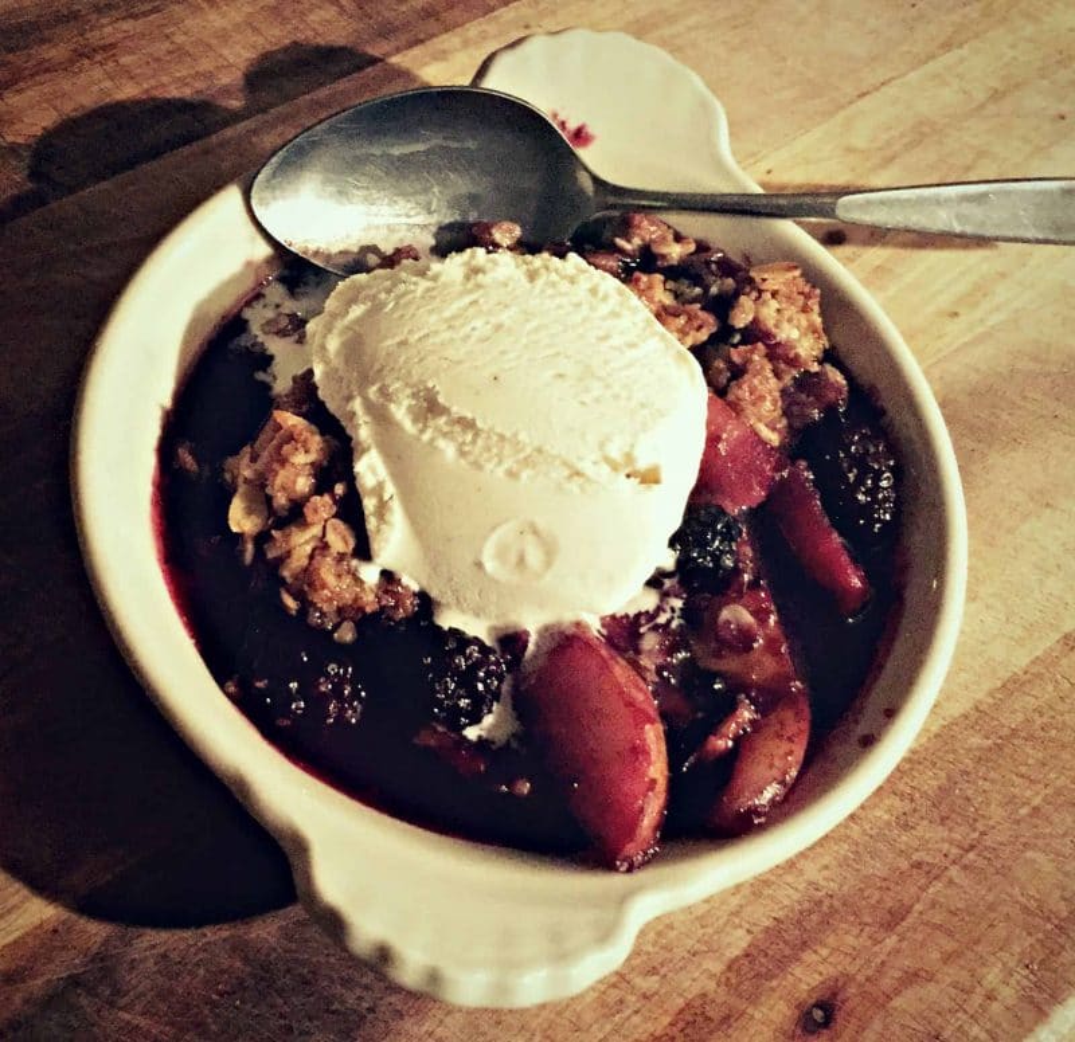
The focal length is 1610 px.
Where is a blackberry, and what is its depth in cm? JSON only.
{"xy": [855, 476], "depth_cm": 29.2}
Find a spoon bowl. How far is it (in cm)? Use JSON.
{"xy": [419, 176], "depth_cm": 31.3}
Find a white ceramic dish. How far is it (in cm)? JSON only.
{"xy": [402, 862], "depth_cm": 24.6}
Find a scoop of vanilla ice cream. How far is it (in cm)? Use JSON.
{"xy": [512, 433], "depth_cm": 26.8}
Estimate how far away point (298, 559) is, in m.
0.268
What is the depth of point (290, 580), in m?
0.269
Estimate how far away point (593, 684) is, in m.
0.263
